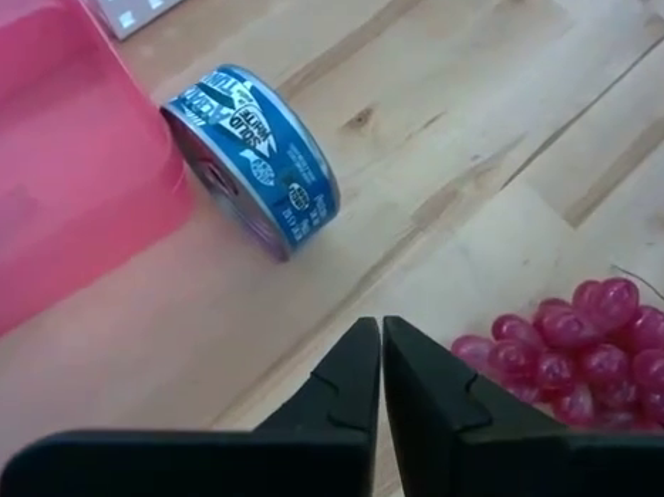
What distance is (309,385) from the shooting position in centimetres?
7.1

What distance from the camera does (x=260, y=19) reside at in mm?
281

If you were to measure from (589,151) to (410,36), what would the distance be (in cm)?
12.6

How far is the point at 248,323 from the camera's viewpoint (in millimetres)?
232

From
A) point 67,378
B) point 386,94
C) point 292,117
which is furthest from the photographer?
point 386,94

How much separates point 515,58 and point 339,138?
0.401 feet

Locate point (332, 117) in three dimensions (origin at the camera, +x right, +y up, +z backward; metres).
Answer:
(0.000, 0.075, -0.265)

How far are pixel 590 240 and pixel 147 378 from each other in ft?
0.795

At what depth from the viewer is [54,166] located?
25.2cm

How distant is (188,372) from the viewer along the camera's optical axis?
0.737 feet

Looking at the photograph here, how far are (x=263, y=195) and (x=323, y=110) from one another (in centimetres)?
11.4

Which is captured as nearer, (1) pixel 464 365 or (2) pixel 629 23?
(1) pixel 464 365

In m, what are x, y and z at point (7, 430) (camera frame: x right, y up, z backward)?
(-0.152, -0.086, -0.215)

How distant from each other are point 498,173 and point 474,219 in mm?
32

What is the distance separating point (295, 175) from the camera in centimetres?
17.5

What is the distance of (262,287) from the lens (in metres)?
0.237

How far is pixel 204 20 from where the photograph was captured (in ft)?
0.916

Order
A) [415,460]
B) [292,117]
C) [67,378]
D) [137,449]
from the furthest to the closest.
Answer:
1. [67,378]
2. [292,117]
3. [415,460]
4. [137,449]

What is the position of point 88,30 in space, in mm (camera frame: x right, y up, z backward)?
(-139, 125, -265)

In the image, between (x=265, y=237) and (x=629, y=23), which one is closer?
(x=265, y=237)

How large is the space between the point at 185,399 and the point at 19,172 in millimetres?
154

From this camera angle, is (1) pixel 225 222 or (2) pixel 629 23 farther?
(2) pixel 629 23

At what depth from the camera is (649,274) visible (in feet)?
0.801
